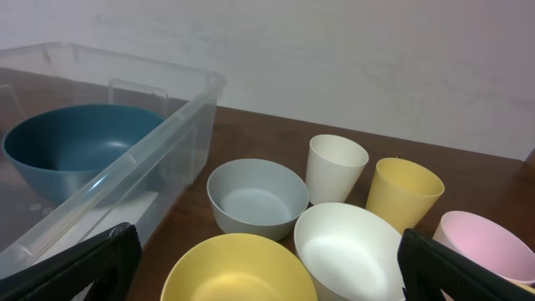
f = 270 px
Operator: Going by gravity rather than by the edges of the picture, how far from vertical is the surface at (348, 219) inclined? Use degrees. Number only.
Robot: 14
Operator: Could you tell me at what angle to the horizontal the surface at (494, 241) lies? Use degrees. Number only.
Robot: 77
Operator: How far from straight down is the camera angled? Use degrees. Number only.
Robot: 59
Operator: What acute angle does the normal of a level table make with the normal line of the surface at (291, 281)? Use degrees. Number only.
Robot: 78
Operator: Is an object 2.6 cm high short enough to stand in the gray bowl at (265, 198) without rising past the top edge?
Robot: yes
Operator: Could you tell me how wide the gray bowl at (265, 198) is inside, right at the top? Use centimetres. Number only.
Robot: 11.2
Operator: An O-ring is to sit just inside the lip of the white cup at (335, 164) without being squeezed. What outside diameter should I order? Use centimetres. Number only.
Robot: 7.0
